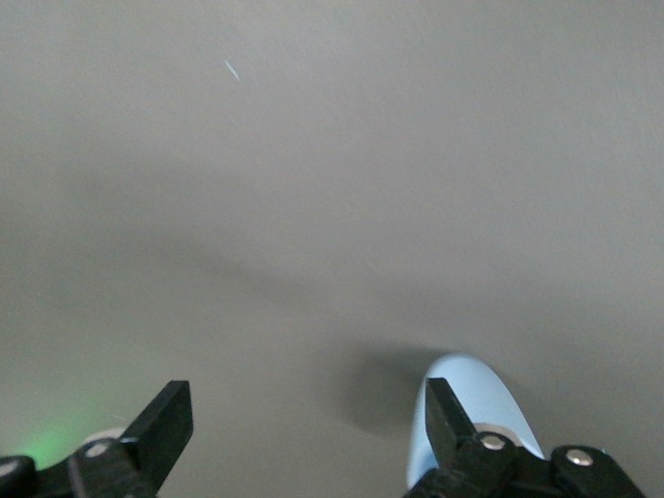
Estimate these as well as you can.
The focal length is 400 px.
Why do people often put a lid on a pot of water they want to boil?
The lid keeps heat in, so the water boils sooner.
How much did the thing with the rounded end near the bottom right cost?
I can't tell what it cost from a photo.
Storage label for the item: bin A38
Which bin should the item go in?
It should go in bin A38.
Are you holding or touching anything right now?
There is a smooth, pale object with a rounded end right by my right finger, but I can't tell for sure whether I'm touching it.
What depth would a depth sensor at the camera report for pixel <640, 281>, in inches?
11.0 in
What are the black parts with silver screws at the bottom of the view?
They are the fingers of my gripper.
